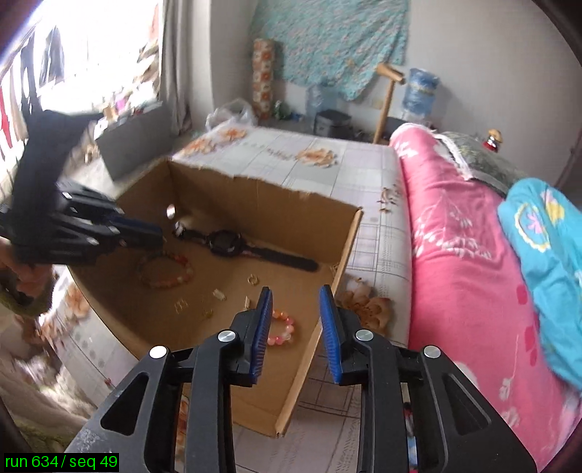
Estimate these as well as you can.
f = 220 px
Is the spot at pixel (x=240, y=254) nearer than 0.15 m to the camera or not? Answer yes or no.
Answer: No
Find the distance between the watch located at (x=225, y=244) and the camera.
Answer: 0.306 m
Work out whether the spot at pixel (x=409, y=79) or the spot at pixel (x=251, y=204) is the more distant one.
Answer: The spot at pixel (x=409, y=79)
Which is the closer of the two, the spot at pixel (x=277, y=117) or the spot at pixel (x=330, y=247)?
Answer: The spot at pixel (x=330, y=247)
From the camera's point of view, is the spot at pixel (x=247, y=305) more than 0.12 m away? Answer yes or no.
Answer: Yes
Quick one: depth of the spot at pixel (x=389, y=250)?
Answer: 0.318 m
